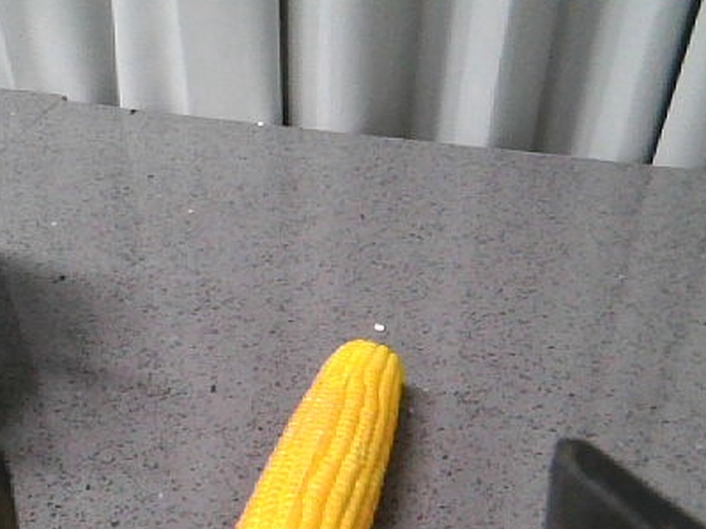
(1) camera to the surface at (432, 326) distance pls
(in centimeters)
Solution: About 51.8 cm.
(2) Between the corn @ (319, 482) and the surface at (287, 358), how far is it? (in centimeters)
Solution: About 14.1 cm.
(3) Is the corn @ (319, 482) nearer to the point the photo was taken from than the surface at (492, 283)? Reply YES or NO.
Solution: YES.
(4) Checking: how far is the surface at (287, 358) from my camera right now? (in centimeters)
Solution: About 48.9 cm.
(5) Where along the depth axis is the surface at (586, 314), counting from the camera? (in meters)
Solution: About 0.533 m.
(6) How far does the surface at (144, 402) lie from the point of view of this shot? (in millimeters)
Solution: About 454 mm.
